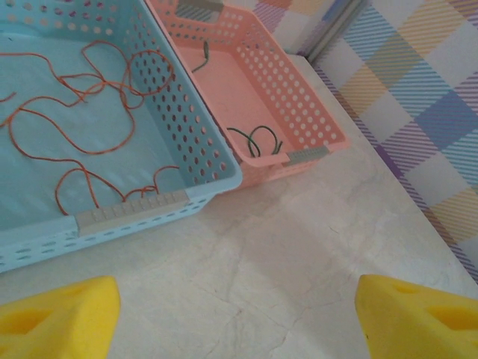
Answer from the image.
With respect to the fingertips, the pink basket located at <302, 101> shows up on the right side of the frame.
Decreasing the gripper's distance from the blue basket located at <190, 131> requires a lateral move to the left.
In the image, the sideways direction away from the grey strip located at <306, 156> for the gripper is left.
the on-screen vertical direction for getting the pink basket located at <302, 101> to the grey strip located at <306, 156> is down
